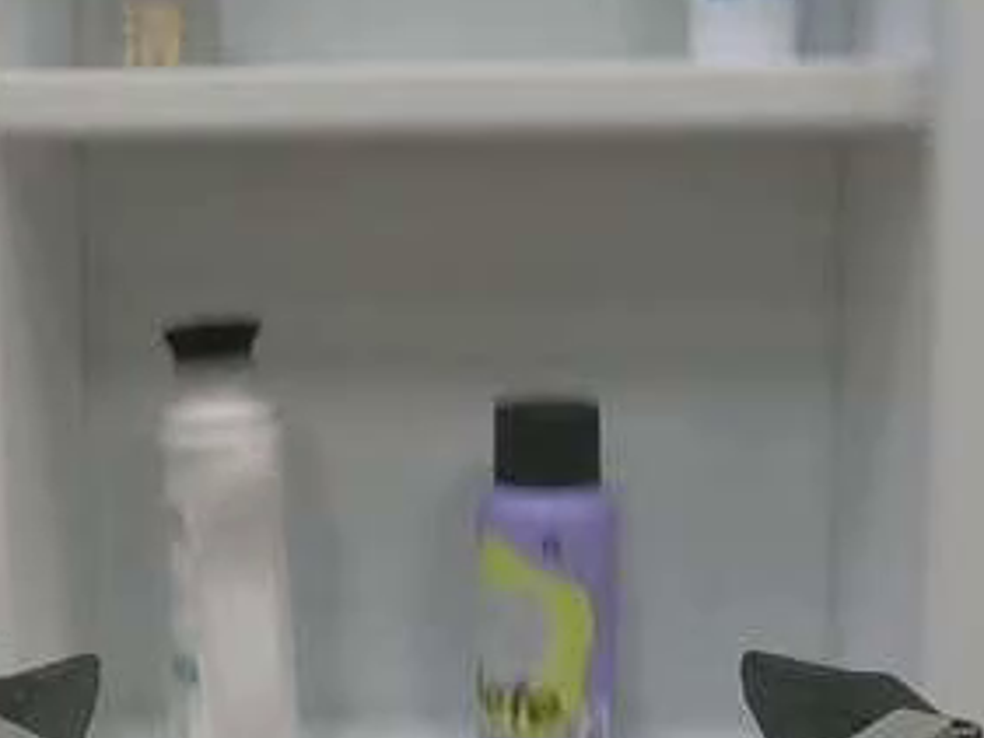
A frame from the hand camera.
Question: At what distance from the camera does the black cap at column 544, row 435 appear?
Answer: About 0.427 m.

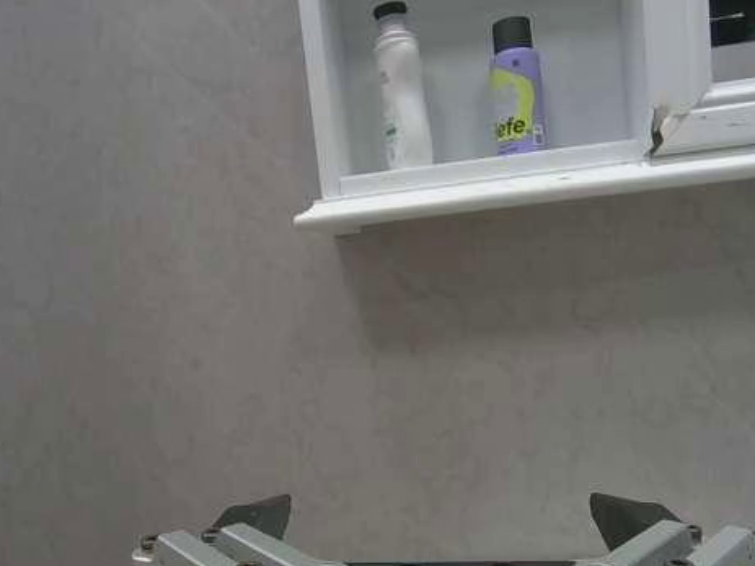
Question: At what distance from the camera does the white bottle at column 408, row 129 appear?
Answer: About 0.566 m.

